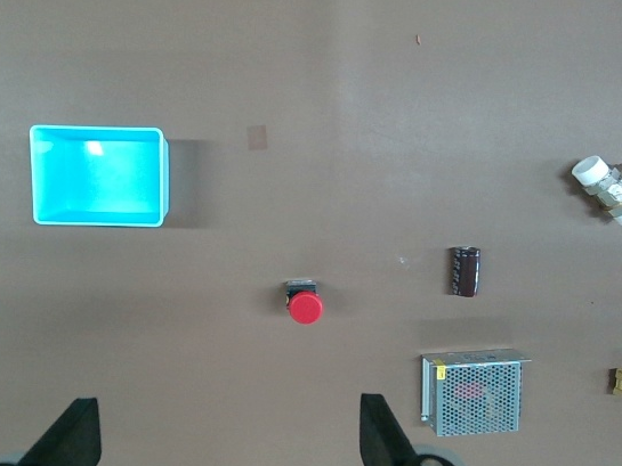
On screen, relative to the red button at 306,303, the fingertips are lower.
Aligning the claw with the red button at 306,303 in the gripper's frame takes 6.3cm to the right and 4.2cm down.
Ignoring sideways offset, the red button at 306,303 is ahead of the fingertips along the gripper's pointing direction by 34.5cm.
